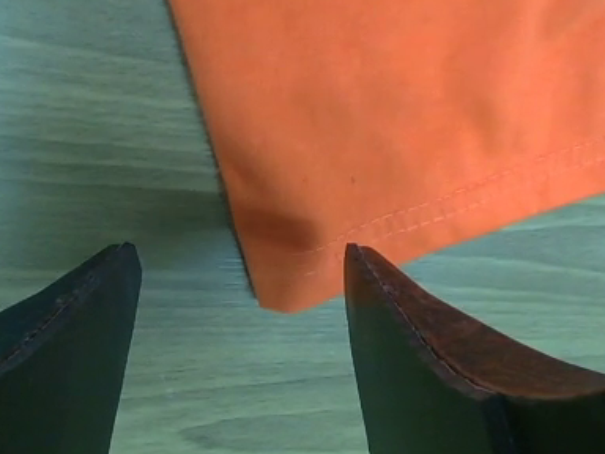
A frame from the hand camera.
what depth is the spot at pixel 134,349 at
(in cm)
Around 16.9 cm.

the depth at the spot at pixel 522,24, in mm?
Close to 161 mm.

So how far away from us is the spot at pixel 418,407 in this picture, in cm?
The camera is 8.4 cm from the spot at pixel 418,407.

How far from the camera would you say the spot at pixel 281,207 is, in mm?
Looks like 162 mm.

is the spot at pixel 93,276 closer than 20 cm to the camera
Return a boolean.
true

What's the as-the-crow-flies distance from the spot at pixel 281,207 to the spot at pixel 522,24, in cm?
About 7.9 cm, straight-line.

